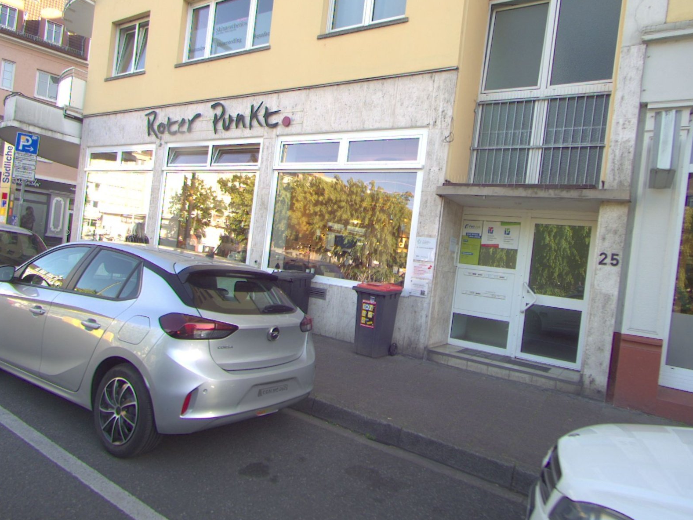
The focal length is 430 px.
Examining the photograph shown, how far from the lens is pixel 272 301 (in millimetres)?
4043

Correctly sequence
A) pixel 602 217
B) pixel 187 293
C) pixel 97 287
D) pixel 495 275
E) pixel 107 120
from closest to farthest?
pixel 187 293, pixel 97 287, pixel 602 217, pixel 495 275, pixel 107 120

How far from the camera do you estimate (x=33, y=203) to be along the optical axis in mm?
27044

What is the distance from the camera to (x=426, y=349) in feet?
21.4

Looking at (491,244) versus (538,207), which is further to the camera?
(491,244)

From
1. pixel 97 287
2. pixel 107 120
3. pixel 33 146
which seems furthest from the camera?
pixel 107 120

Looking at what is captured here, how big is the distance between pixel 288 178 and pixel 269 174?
0.47 metres

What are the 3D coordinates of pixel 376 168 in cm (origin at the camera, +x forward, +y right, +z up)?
(721, 51, 146)

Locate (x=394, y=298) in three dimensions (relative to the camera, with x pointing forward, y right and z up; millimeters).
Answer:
(6752, 762, -583)

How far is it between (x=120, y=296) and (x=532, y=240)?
5653 mm

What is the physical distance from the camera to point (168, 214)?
35.9 feet

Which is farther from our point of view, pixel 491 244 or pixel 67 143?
pixel 67 143

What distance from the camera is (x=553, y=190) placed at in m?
5.50

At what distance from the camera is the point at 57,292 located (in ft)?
12.3

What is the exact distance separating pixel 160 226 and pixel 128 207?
4.04 m

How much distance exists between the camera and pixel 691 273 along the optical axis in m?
4.89

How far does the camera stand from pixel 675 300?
4.93m

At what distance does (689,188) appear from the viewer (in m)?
4.99

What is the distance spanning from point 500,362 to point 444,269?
63.0 inches

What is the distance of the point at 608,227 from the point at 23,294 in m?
6.26

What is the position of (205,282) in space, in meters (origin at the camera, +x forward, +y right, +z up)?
(3.41, -1.07, -0.17)

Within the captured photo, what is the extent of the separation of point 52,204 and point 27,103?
17.9 m

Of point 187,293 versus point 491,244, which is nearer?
point 187,293
